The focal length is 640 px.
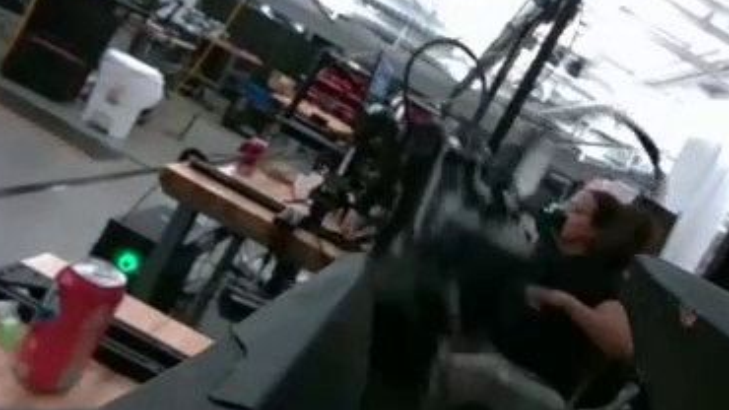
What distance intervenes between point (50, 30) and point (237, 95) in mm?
1478

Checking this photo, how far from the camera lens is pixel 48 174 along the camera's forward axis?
389.9cm

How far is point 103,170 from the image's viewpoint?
4.46 m

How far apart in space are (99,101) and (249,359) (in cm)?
563.4

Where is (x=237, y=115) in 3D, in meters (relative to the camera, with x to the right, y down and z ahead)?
(-1.084, -0.788, 5.725)

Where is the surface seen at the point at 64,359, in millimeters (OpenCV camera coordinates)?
(-288, 149, 666)

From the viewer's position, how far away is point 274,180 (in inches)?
88.90

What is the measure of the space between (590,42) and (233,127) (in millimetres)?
3138

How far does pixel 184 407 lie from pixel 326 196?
2.04 metres

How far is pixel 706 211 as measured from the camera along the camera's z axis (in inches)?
188.44

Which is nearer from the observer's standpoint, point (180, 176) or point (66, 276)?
point (66, 276)

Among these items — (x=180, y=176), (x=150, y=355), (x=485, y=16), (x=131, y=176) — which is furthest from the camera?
(x=485, y=16)

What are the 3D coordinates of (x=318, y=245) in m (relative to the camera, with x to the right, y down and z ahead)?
(-0.123, 0.111, 1.835)

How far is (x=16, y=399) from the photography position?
646 mm

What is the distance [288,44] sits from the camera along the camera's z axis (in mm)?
5634

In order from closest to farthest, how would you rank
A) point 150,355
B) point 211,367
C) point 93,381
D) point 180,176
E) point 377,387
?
point 211,367
point 377,387
point 93,381
point 150,355
point 180,176

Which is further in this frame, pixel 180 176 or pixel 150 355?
pixel 180 176

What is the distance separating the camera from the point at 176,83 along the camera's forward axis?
5.68 m

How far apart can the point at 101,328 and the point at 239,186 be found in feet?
4.24

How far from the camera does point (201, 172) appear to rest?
1921 mm

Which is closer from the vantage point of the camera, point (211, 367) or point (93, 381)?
point (211, 367)

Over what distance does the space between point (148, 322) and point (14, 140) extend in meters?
3.77

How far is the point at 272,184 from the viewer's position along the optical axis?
2.19 metres
